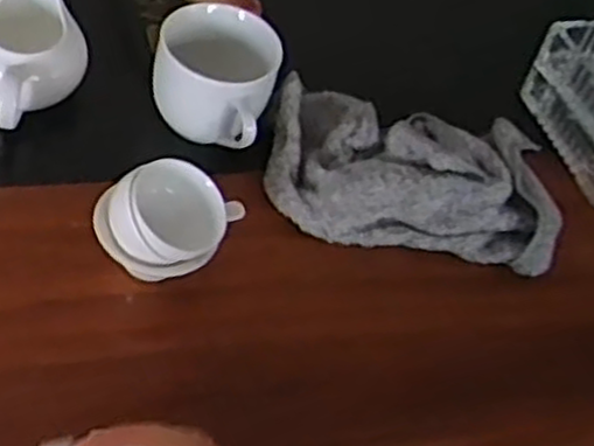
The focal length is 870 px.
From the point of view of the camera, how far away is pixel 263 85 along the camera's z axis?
0.542 metres

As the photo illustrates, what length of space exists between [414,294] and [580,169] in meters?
0.163

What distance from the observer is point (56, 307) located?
464 mm

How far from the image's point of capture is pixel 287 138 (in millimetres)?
540

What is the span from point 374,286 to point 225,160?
0.124 m

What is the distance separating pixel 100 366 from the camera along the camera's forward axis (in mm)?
449

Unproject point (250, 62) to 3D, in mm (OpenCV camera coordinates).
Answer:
(-30, -99, 540)

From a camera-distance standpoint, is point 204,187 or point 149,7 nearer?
point 204,187

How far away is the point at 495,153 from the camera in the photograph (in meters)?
0.569

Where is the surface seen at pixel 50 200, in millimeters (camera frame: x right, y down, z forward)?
(-145, -13, 498)

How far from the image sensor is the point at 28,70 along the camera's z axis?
0.501m

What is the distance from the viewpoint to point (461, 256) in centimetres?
55.1

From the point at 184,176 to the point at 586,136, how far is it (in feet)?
0.932

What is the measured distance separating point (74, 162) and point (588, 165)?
1.103 feet

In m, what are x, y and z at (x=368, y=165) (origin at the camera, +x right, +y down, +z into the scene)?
(0.040, -0.034, 0.529)

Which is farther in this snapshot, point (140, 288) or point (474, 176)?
point (474, 176)

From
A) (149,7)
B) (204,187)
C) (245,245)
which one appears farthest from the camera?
(149,7)

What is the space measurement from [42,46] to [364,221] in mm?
224

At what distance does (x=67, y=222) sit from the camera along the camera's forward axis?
48.2cm

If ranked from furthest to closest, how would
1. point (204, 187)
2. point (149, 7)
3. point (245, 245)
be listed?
1. point (149, 7)
2. point (245, 245)
3. point (204, 187)

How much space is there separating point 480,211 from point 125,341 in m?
0.227

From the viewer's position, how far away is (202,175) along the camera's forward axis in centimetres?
47.0

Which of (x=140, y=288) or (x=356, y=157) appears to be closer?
(x=140, y=288)
